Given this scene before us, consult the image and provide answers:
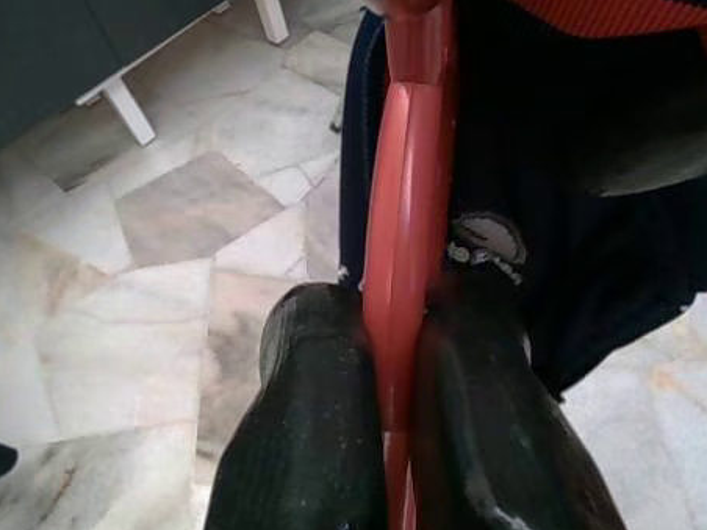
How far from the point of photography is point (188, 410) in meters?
0.937

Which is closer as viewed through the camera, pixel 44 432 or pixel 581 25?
pixel 581 25

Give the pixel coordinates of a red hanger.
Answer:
(401, 196)

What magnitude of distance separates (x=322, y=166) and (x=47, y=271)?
0.548m

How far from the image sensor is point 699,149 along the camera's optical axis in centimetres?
9.8

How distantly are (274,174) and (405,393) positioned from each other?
1131 millimetres

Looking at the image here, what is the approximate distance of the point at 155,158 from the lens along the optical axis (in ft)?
4.192

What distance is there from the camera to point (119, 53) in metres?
1.078

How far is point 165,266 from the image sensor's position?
43.55 inches

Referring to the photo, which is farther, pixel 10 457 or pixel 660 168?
pixel 10 457

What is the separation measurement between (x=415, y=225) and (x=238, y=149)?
120.8cm

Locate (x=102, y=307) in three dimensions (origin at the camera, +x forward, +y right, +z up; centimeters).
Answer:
(108.1, -43.5, -7.2)

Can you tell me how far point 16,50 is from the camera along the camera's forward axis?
95.9 centimetres

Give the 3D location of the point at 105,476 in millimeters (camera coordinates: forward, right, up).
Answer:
(901, -360, -306)

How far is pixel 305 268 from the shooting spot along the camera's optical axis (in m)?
1.050

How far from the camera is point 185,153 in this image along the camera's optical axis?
1268 millimetres

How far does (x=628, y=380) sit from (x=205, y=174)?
0.826 meters

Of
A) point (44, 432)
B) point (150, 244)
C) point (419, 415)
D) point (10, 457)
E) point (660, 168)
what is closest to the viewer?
point (419, 415)
